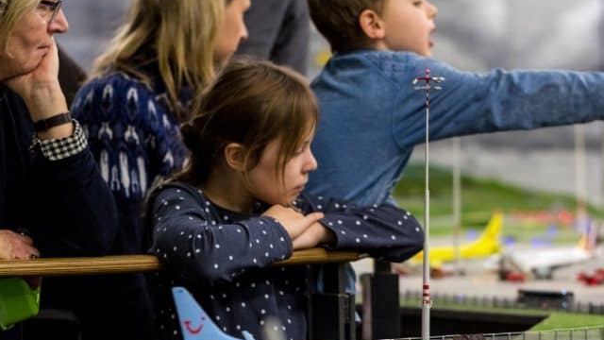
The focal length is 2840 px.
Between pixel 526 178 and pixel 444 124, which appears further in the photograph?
pixel 526 178

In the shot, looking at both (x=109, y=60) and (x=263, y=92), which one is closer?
(x=263, y=92)

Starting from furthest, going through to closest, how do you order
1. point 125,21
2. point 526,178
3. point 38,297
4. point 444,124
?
point 526,178, point 125,21, point 444,124, point 38,297

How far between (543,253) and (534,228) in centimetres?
974

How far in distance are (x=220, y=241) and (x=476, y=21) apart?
20.2 meters

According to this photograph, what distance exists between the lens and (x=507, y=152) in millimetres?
24302

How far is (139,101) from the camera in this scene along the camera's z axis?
21.7 feet

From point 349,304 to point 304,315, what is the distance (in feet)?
0.30

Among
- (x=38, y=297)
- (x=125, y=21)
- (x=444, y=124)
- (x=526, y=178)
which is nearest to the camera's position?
(x=38, y=297)

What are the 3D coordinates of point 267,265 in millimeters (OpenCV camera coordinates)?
(-62, 172, 5117)

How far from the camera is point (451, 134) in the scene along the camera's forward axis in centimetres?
602

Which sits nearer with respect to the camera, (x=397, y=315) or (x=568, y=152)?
(x=397, y=315)

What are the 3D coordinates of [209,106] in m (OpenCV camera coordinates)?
(-0.18, -0.12, 5.52)

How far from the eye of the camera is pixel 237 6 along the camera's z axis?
6.95 meters

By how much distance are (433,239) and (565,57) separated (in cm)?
872

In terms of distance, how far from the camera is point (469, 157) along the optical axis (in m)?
24.4

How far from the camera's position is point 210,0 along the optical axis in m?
6.74

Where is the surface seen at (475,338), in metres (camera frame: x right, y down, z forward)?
(0.26, 0.25, 4.27)

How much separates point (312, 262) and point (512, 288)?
4.06 meters

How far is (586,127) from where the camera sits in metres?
24.1

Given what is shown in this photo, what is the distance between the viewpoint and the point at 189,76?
6.77m

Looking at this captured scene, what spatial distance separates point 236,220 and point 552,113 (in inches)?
34.3

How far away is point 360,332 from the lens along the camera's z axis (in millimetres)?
6227
